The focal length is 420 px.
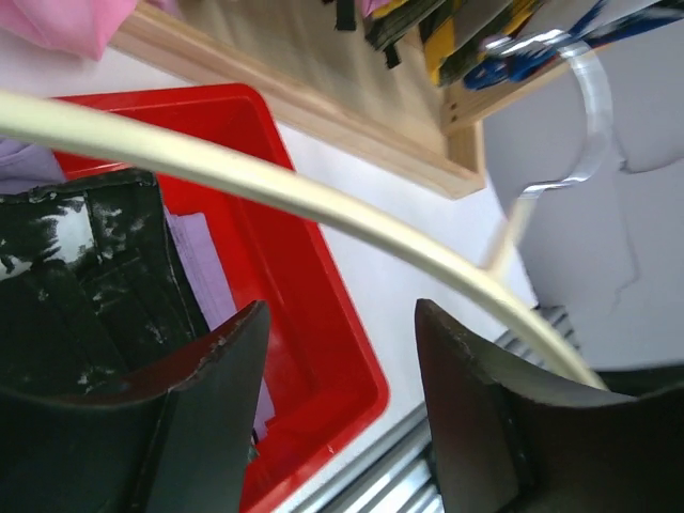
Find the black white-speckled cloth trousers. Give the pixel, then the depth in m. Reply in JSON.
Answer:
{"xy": [86, 267], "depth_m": 0.230}

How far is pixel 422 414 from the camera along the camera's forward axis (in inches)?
18.96

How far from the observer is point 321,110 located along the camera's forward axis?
427 mm

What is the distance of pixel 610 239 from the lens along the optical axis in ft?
2.12

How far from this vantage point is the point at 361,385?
0.36 meters

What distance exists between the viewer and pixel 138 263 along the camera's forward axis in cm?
24.3

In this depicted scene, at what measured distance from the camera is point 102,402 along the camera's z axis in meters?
0.06

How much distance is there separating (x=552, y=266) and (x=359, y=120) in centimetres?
46.4

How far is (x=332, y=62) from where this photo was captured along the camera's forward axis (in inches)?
19.46

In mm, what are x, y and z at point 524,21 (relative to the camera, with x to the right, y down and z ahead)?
(137, -177, 326)

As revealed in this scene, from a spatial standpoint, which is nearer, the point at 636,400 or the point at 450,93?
the point at 636,400

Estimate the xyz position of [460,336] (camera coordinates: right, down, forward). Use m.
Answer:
(0.029, 0.022, 0.108)

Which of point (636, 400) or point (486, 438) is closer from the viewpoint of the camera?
point (636, 400)

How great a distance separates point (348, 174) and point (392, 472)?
0.33m

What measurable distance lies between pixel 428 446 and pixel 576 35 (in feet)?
1.39

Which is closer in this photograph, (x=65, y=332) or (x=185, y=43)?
(x=65, y=332)

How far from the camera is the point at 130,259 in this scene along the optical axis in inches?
9.48

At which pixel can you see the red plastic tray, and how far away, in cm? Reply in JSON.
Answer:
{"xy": [321, 289], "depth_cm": 35.4}

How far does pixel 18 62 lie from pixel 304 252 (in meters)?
0.25
